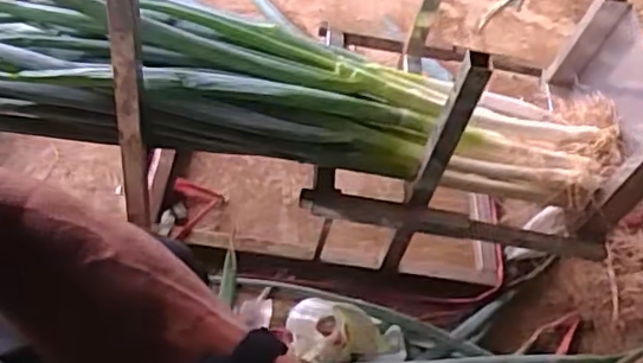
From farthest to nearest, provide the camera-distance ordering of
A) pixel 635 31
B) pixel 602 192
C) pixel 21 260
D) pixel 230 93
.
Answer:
pixel 635 31 > pixel 602 192 > pixel 230 93 > pixel 21 260

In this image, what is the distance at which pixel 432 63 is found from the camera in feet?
3.491

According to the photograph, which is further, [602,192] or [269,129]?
[602,192]

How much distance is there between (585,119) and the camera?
3.076 ft

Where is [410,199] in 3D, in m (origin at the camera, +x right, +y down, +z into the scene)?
(0.111, 0.022, 0.861)

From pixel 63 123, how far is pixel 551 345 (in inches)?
28.67

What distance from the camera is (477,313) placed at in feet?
3.199

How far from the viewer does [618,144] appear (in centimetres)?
88.6

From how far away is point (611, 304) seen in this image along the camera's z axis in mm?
1049

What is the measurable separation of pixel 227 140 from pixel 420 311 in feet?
1.293

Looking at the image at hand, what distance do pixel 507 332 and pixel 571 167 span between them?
26.8 cm

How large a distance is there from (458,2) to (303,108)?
79.6cm

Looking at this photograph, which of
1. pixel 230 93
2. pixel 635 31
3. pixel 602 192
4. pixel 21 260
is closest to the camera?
pixel 21 260

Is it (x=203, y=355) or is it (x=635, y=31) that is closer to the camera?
(x=203, y=355)

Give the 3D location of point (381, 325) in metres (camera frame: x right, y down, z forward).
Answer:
(0.080, 0.192, 0.923)

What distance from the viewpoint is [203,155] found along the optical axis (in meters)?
1.098

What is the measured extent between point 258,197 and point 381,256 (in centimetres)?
21.4

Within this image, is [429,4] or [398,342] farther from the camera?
[429,4]

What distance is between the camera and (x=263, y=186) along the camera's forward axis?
3.547 feet

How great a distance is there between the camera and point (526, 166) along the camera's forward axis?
2.798 ft

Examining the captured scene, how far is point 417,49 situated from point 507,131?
23.6 centimetres

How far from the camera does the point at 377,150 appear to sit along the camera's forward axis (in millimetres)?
834

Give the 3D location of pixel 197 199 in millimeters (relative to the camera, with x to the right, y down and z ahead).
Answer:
(-193, 28, 1041)
